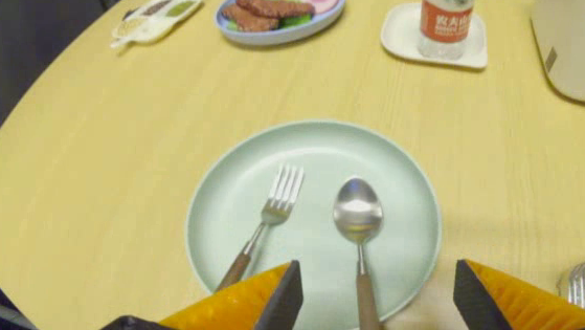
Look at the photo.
foreground pick, the pale green plate at (245, 195) vs the spoon at (360, 258) ... the spoon
the small white dish at (156, 17) z-depth ... 553 mm
the point at (298, 144) distance to camera ... 320 mm
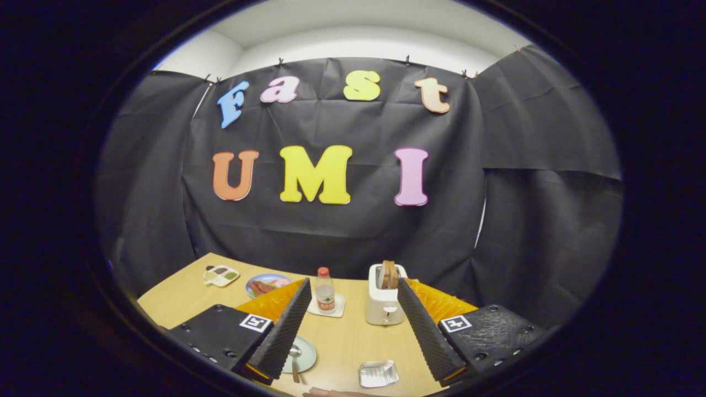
the point at (361, 187) z-depth ... 824 mm
the black cloth wall at (342, 231) distance to camera ... 828 mm
